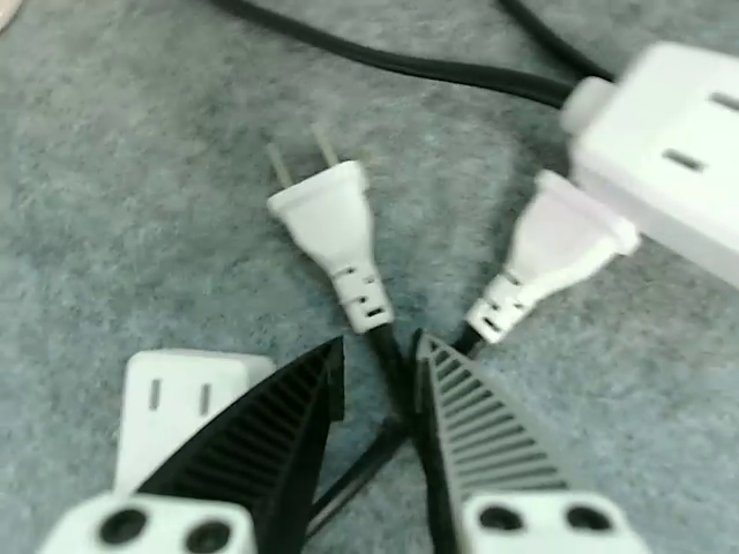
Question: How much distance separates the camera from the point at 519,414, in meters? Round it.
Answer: approximately 0.10 meters

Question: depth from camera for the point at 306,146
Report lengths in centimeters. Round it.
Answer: approximately 17 centimeters

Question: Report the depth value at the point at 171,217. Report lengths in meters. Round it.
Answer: approximately 0.18 meters

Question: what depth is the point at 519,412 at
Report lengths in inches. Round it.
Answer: approximately 4 inches

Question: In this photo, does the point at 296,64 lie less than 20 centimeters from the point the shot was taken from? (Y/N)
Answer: Y

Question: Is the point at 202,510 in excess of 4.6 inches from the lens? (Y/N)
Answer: N

